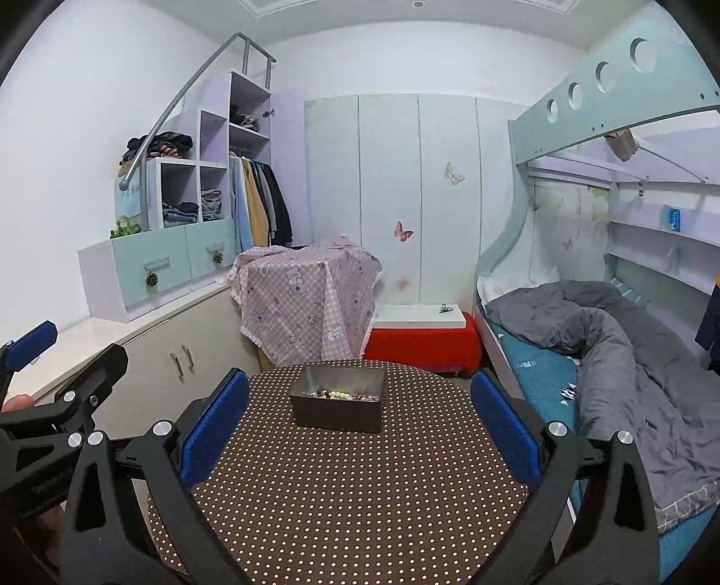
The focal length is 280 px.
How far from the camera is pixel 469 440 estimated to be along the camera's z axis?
357 mm

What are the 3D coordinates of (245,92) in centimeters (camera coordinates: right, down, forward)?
(-73.1, -130.7, 135.2)

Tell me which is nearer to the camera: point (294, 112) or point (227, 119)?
point (227, 119)

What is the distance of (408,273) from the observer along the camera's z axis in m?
1.842

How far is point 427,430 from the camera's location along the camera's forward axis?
1.295ft

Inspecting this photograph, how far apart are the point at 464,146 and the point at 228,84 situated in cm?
148.7

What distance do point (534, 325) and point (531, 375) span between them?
334 millimetres

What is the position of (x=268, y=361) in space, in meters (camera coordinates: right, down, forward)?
(-0.465, 0.350, 1.361)

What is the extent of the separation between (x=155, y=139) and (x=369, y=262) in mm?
1324

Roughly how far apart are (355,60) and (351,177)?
3.033ft

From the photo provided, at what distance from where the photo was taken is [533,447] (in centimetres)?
6.1

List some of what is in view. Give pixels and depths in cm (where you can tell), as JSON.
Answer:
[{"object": "dark metal box", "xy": [339, 407], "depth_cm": 39.1}, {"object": "grey duvet", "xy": [621, 342]}, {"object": "red bench", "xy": [423, 347], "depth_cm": 158.5}, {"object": "low white cabinet", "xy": [149, 356], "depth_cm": 70.6}, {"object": "round brown dotted table", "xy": [351, 486], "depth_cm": 30.2}]

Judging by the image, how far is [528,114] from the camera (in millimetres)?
1092

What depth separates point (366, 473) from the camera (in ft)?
1.052

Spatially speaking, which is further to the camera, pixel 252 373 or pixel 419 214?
pixel 419 214

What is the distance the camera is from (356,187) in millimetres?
1732

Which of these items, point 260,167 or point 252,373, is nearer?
point 252,373

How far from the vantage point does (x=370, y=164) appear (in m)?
1.671
